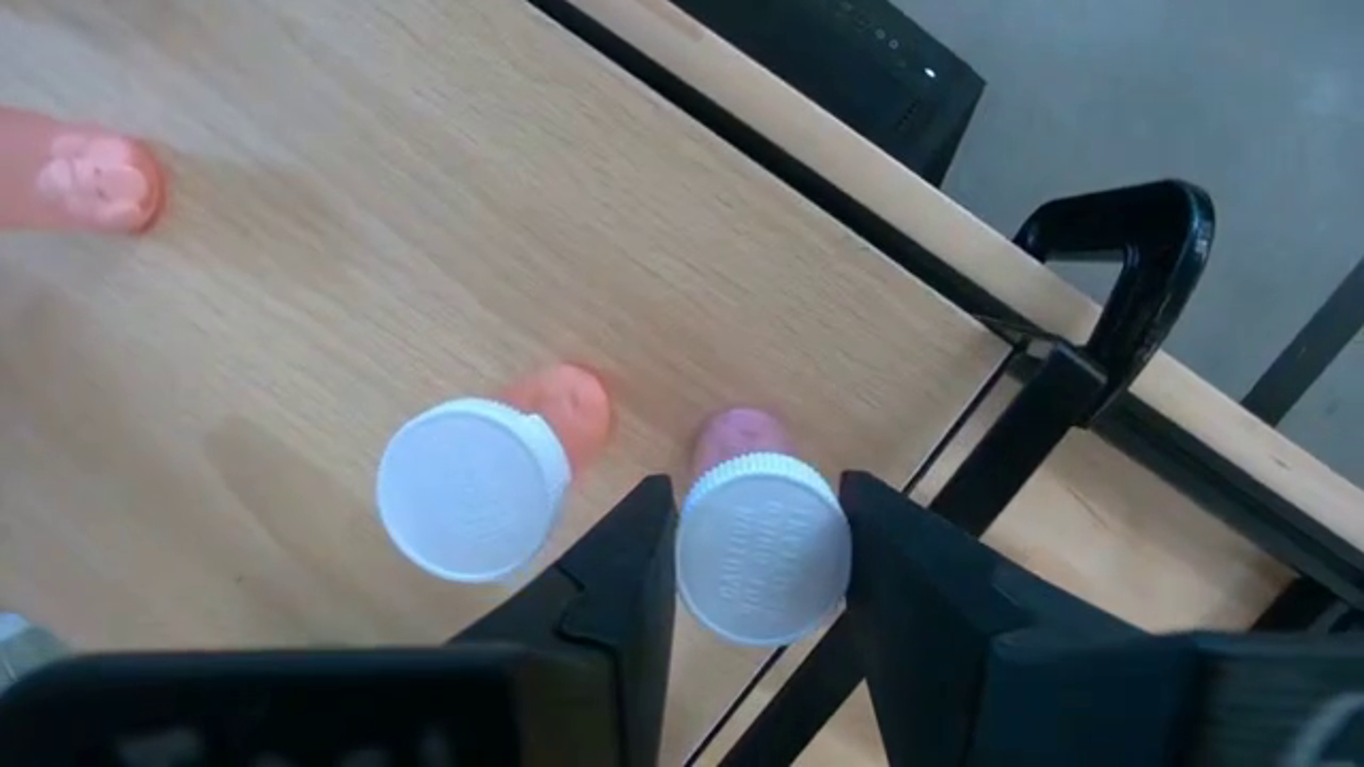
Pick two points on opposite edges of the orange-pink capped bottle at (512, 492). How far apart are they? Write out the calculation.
Actual size ≈ 2.4 cm
Edges: (465, 399), (541, 549)
Apparent size = sqrt((541 - 465)^2 + (549 - 399)^2) = 168 px
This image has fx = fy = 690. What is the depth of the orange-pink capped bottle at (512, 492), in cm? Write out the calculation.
Depth = focal length * actual size / apparent size = 690 * 2.4 / 168 = 9.9 cm
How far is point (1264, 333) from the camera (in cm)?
112.0
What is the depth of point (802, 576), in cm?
9.8
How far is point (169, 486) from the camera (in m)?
0.169
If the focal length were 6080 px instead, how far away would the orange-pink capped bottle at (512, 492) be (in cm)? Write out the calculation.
Depth = focal length * actual size / apparent size = 6080 * 2.4 / 168 = 86.9 cm
